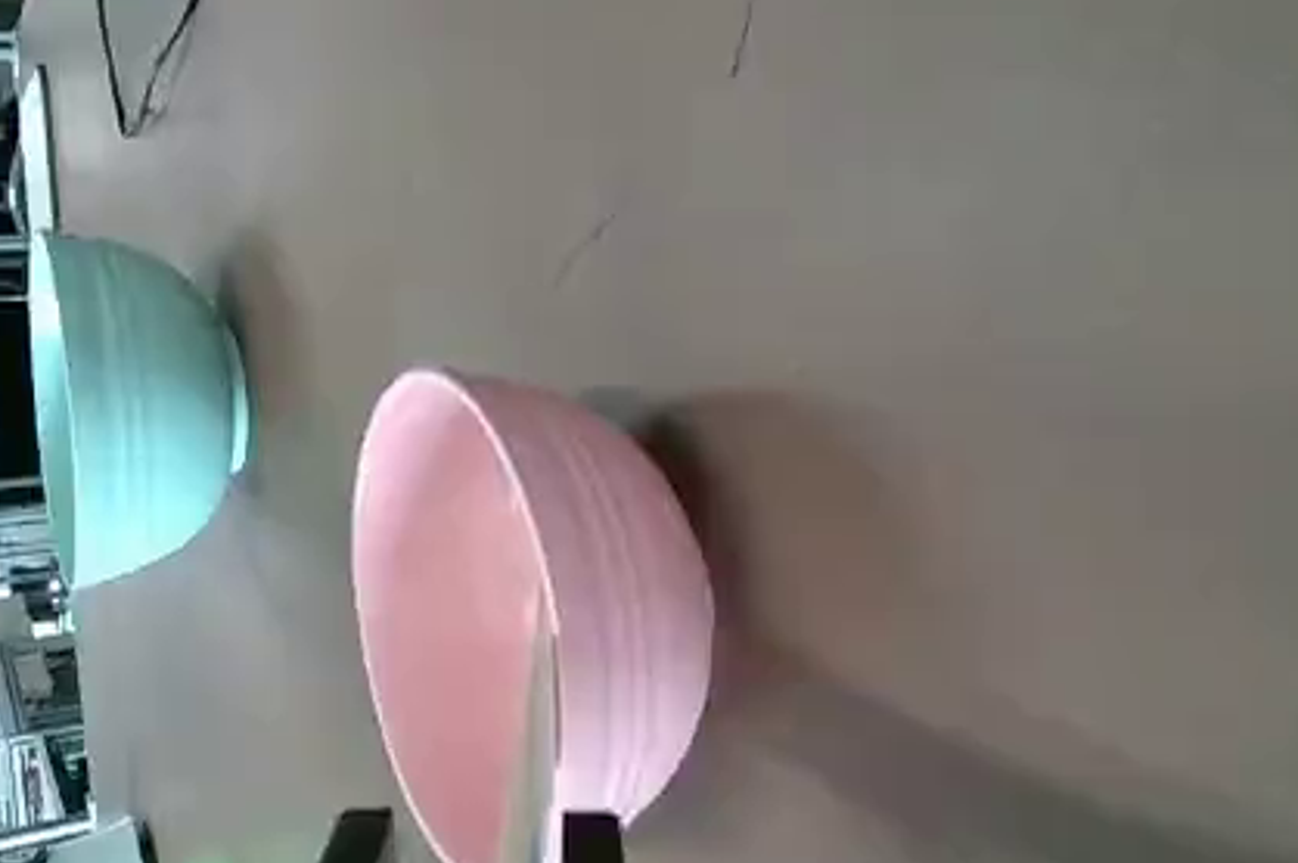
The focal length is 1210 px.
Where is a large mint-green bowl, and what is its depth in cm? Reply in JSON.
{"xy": [141, 380], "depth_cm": 59.4}
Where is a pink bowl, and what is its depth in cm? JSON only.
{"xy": [476, 510], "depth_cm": 32.3}
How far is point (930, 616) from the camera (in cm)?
21.7
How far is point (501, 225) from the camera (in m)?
0.36
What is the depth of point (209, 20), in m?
0.68
